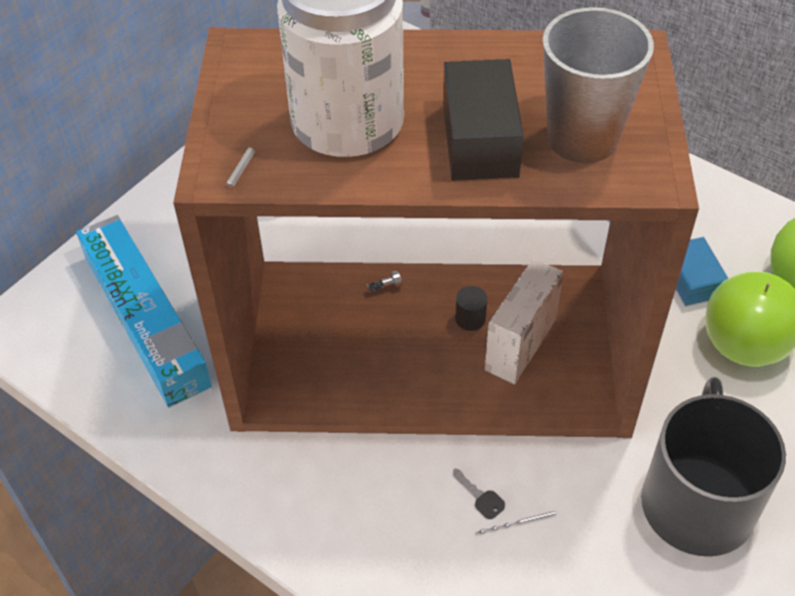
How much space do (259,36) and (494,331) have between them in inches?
11.72

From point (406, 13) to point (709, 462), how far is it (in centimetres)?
187.8

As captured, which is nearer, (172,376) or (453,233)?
(172,376)

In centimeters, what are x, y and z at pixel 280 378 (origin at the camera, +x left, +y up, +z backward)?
(10.0, -6.9, -95.7)

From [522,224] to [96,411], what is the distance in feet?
1.416

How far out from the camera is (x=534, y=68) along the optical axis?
0.796 metres

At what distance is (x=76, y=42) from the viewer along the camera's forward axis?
0.999 meters

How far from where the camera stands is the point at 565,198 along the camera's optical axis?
71.7 centimetres

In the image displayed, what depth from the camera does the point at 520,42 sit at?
0.813 m

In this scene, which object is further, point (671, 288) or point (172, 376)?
point (172, 376)

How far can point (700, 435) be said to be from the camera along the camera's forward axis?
0.891 meters

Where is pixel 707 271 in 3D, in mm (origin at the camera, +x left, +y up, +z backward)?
(-279, 24, -1006)

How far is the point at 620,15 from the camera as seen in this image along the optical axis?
70.3 centimetres

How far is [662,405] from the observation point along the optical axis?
0.950 meters

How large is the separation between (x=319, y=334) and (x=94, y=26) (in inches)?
13.60

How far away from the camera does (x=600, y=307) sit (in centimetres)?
100.0

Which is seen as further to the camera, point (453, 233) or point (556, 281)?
point (453, 233)
